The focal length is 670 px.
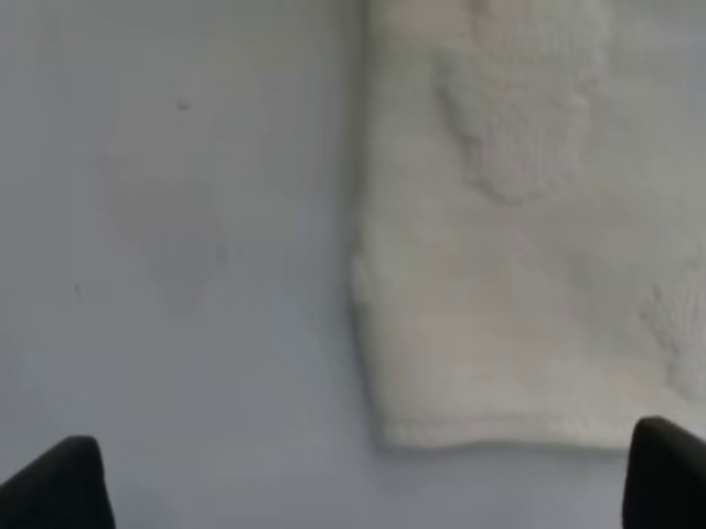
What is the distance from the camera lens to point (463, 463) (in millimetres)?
179

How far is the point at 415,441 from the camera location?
0.165 m

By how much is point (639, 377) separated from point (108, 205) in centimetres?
13.7

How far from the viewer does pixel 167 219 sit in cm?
15.8

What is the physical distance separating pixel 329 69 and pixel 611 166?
6.7 cm

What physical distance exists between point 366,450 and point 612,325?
0.070m

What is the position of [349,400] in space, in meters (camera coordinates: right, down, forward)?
(-0.002, 0.034, 0.171)

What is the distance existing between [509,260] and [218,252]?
69mm

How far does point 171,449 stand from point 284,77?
0.101m

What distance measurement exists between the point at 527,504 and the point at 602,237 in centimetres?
7.7

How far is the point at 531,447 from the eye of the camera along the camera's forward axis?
0.176 metres

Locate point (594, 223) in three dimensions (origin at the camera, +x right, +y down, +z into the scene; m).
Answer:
(0.055, -0.010, 0.157)

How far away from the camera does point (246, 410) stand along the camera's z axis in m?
0.175

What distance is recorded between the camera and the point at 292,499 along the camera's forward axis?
183 millimetres

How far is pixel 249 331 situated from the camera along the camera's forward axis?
0.167 meters

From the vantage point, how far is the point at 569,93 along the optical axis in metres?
0.145

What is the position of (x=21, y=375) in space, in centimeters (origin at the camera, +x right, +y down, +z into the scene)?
(-8.5, 2.8, 17.3)

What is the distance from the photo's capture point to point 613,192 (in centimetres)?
15.5
